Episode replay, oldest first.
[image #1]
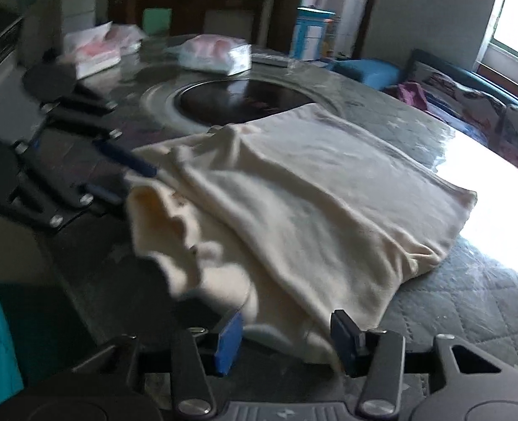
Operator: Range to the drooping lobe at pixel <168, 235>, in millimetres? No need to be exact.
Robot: 219
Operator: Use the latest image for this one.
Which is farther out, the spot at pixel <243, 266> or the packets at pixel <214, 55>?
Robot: packets at pixel <214, 55>
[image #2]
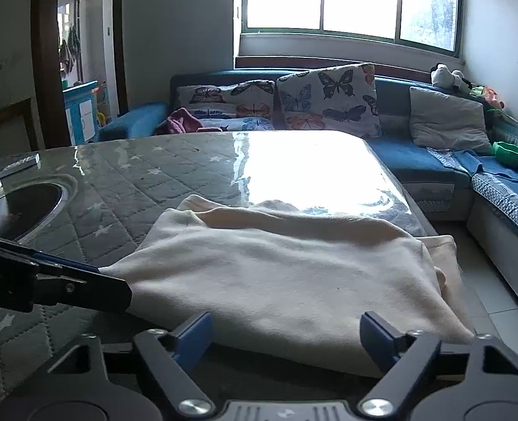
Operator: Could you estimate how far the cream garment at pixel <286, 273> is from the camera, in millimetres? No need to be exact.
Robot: 220
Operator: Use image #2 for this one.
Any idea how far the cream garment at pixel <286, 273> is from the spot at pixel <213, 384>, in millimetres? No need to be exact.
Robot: 93
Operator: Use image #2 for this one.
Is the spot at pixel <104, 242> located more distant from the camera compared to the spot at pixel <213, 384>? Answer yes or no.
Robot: Yes
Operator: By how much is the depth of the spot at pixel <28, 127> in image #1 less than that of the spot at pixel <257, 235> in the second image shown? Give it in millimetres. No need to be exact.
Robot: 87
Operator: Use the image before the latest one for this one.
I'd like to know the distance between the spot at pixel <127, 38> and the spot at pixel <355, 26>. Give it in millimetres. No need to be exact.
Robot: 4307
